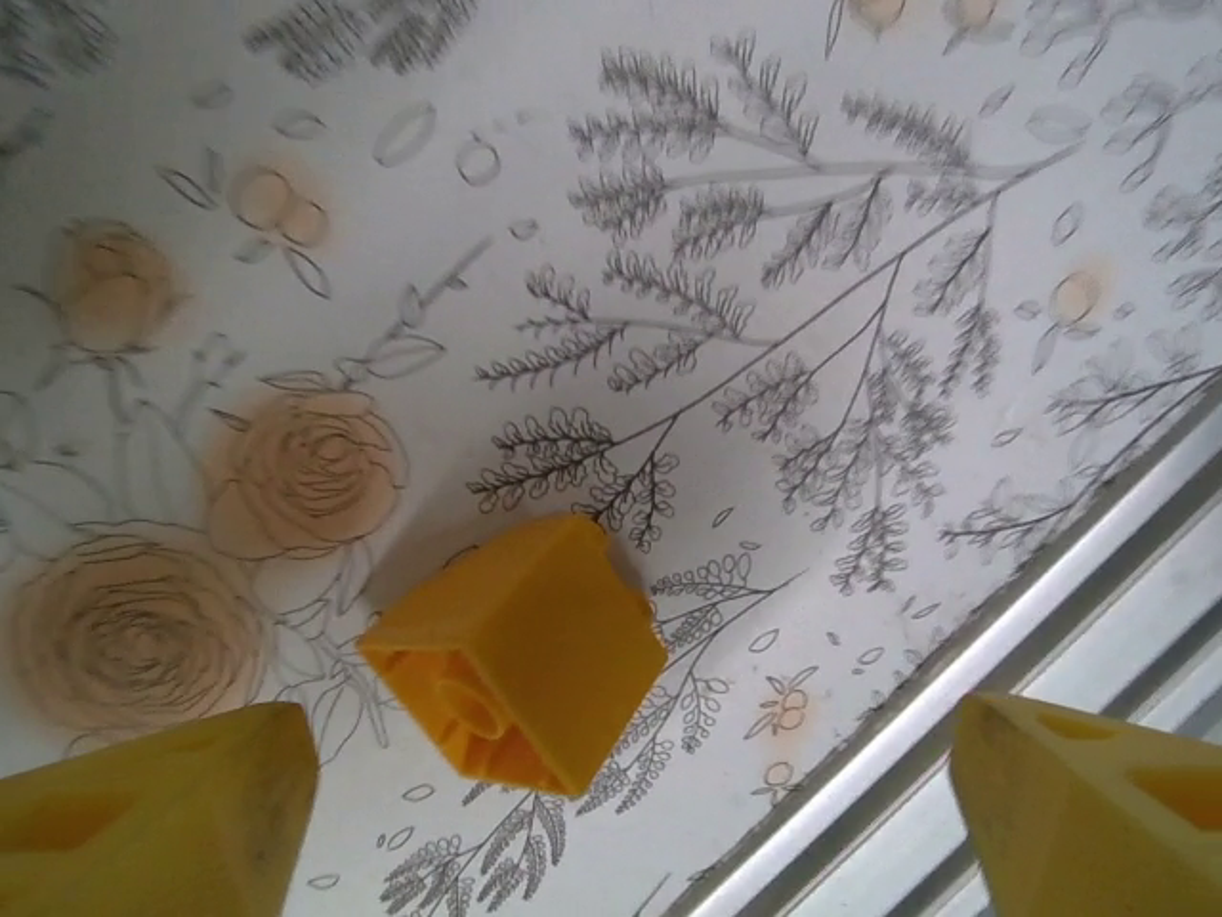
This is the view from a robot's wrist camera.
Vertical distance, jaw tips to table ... 4.2 centimetres
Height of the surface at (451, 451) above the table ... 0.0 centimetres
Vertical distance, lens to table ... 12.3 centimetres
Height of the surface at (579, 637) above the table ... 2.0 centimetres
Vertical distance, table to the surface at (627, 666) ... 1.7 centimetres
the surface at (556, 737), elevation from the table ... 2.9 centimetres
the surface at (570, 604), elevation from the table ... 1.9 centimetres
